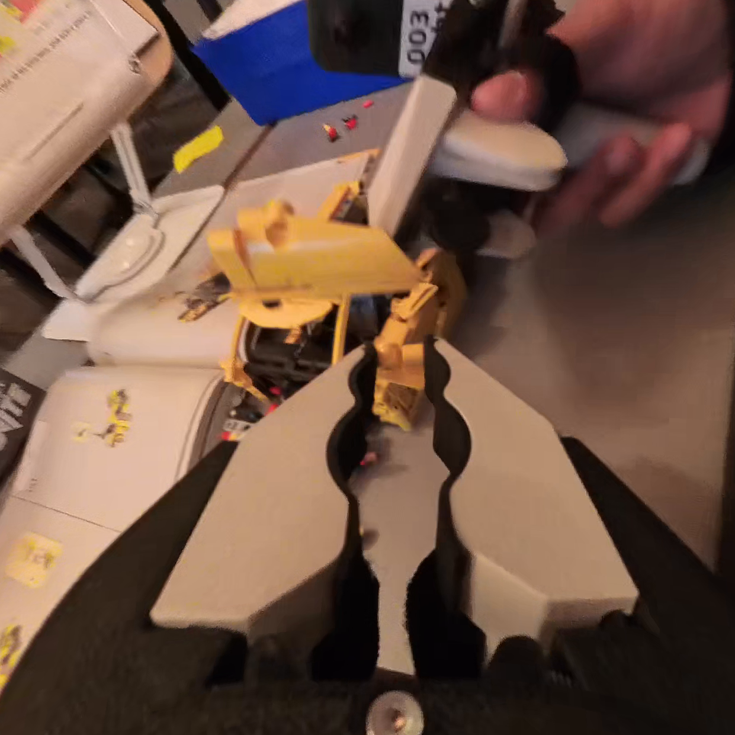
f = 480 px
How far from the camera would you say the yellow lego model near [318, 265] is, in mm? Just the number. 151
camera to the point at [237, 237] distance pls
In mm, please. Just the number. 149
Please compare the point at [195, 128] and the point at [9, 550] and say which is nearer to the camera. point at [9, 550]
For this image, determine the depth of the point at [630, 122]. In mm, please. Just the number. 195
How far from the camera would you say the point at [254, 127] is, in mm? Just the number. 656
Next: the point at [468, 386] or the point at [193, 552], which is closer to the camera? point at [193, 552]
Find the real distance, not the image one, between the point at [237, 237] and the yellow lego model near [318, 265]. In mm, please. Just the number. 25
